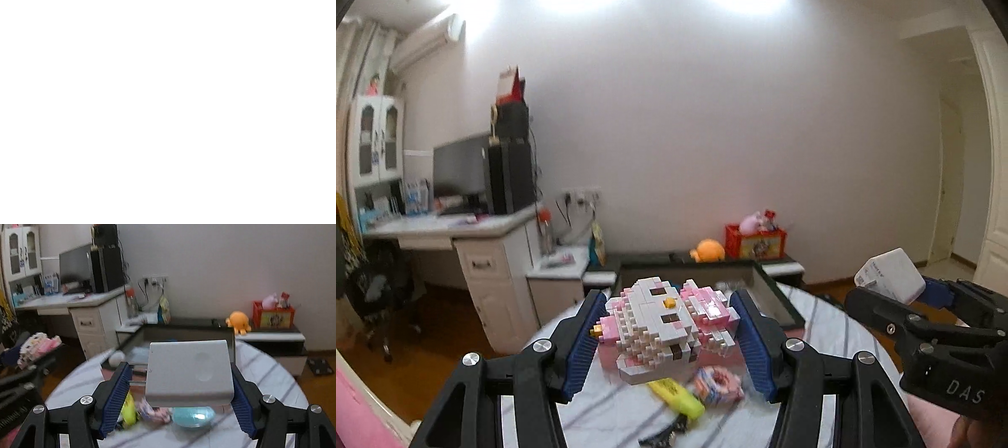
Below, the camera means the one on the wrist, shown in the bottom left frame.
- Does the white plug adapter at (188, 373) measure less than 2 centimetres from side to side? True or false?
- False.
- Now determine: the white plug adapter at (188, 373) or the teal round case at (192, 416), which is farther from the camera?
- The teal round case.
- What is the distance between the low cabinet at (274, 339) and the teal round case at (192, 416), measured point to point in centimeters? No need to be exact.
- ~105 centimetres.
